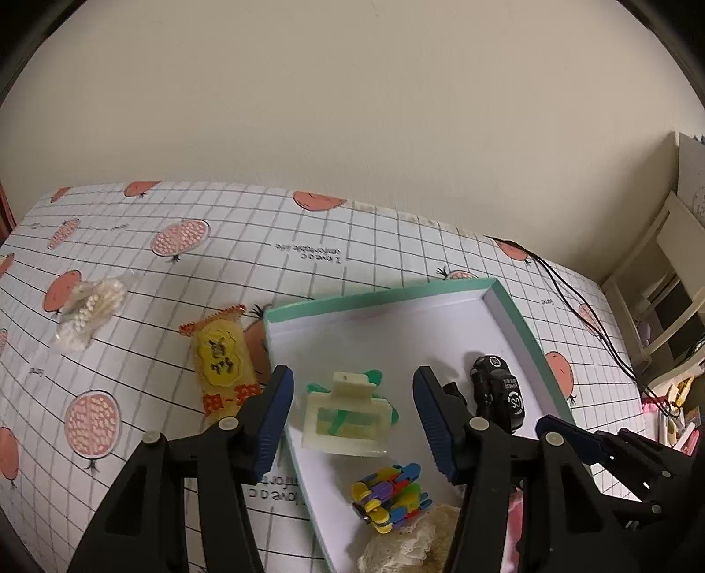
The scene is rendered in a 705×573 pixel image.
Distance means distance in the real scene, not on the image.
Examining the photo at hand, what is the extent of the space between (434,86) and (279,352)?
34.7 centimetres

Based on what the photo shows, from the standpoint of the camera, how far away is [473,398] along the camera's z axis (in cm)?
20.0

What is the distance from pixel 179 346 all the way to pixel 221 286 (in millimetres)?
68

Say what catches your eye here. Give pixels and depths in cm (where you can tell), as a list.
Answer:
- tray (517, 319): 23.2 cm
- cream clip (346, 416): 14.9 cm
- green clip (375, 377)
- yellow snack packet (223, 366): 15.8 cm
- colourful block toy (390, 489): 12.1 cm
- table (132, 229): 24.7 cm

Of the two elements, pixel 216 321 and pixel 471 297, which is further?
pixel 471 297

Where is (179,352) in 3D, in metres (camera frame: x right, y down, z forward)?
(-0.135, 0.039, 0.181)

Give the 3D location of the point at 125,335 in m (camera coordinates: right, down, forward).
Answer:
(-0.198, 0.028, 0.175)

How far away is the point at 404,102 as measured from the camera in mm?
268

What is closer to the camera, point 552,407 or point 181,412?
point 181,412

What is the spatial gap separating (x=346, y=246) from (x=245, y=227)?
4.53 inches

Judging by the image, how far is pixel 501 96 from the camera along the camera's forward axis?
9.18 inches

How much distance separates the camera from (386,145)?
1.039ft

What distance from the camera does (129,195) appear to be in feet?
0.93

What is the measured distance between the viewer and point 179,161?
311 mm

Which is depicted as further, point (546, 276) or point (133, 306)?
point (546, 276)

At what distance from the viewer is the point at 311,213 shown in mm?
306

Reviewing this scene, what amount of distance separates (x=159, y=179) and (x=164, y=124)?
93 millimetres

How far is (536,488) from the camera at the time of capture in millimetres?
50
